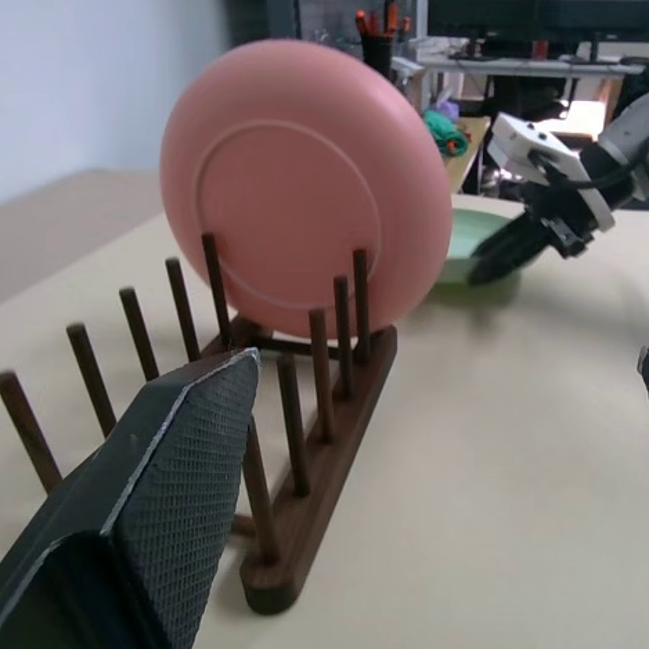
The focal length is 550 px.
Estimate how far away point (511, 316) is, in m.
0.438
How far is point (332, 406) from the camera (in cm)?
31.4
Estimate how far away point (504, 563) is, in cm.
24.5
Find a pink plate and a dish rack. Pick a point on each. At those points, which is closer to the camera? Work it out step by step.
Pink plate: at (296, 157), depth ≈ 30.9 cm
Dish rack: at (284, 530), depth ≈ 24.1 cm
Depths: 24.1 < 30.9
Closer: dish rack
